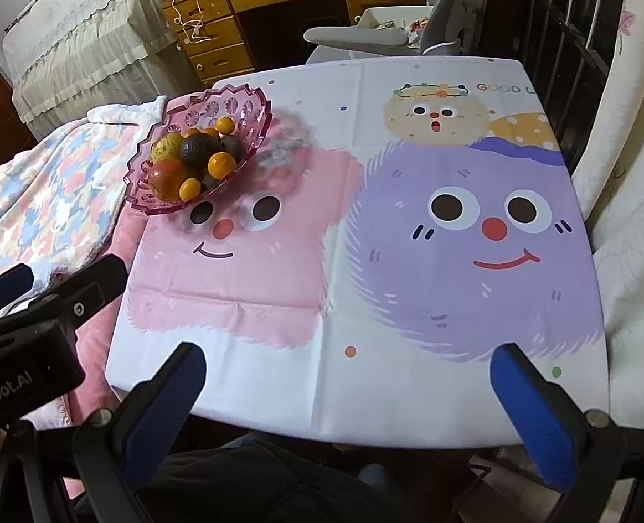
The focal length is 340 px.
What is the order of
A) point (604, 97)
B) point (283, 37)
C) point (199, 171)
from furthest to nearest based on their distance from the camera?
point (283, 37) > point (199, 171) > point (604, 97)

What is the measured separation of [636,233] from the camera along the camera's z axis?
216mm

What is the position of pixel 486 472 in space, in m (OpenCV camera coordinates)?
(0.415, 0.560, 0.684)

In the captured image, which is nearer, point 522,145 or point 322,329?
point 322,329

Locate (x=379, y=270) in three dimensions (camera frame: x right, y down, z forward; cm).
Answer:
(6.7, 1.1, 39.3)

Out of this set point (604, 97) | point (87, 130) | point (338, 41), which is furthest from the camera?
point (87, 130)

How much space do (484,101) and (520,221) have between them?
24.1 centimetres

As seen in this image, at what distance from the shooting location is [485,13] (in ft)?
2.501

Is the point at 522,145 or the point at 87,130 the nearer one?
the point at 522,145

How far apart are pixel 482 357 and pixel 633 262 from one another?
7.48 inches

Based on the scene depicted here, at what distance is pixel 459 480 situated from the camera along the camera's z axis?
2.457 ft

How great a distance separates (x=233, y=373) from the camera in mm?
380

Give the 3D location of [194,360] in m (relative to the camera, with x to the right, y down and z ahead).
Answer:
(-0.043, 0.033, 0.104)

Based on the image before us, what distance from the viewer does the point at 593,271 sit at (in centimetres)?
31.7

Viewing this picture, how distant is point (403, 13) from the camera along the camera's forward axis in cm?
88.4

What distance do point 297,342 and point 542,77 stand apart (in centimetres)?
89.6

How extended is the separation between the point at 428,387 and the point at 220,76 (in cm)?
170.7

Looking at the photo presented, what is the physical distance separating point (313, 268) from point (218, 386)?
0.187 metres

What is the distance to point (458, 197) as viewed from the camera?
0.408m

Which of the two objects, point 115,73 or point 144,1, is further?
point 115,73

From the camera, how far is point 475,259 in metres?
0.368

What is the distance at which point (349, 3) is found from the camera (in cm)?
107.0

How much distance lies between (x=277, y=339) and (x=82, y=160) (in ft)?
3.467
